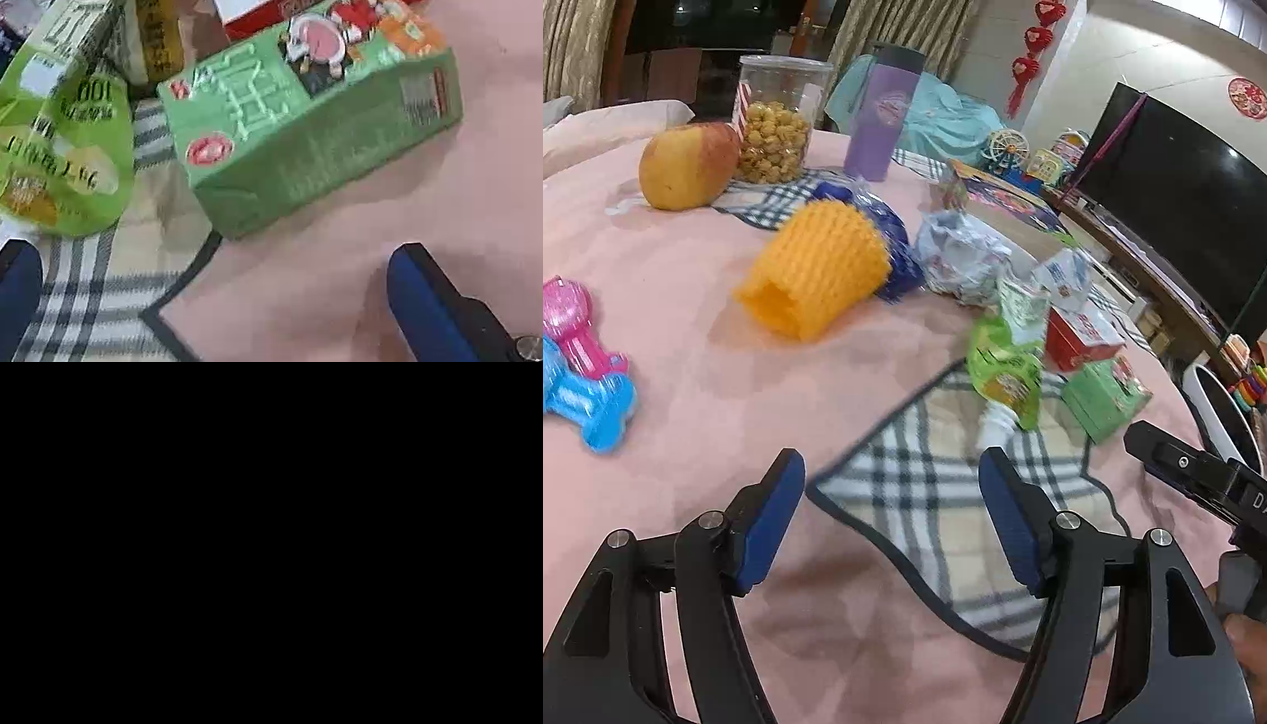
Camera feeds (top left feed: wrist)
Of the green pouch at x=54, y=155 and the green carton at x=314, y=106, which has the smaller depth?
green carton
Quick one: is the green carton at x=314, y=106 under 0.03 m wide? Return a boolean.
false
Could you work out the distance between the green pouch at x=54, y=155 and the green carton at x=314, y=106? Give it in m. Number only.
0.099
